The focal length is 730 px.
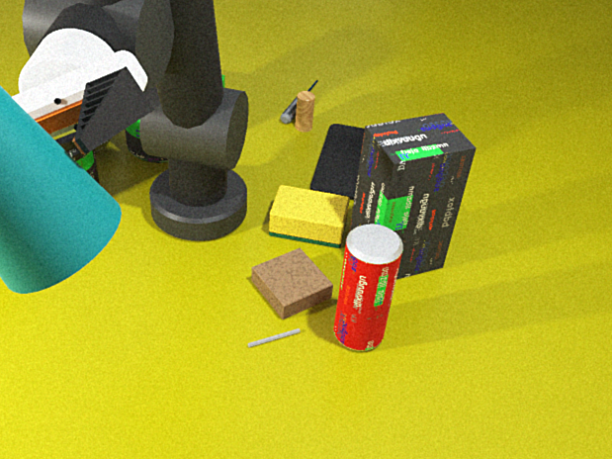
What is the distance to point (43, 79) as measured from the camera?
519 mm

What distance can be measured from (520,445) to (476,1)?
3.195 feet

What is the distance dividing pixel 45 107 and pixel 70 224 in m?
0.10

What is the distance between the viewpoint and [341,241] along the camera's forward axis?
33.83 inches

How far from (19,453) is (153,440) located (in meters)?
0.12

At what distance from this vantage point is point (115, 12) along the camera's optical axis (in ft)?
1.87

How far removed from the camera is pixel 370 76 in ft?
3.79

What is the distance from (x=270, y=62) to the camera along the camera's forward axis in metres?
1.17

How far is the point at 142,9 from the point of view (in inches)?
22.52

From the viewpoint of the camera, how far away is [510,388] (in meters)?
0.72

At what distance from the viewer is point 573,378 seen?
738mm

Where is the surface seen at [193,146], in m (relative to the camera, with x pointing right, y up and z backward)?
(-0.119, 0.087, -0.769)

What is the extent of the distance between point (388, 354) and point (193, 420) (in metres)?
0.21

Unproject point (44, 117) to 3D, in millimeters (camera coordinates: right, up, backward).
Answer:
(-176, 76, -491)

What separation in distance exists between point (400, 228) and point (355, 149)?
0.25m

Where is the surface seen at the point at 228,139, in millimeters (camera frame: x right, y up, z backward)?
(-81, 94, -766)

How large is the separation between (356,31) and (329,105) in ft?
0.82

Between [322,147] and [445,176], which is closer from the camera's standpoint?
[445,176]

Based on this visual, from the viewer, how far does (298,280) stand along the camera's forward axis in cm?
78.2
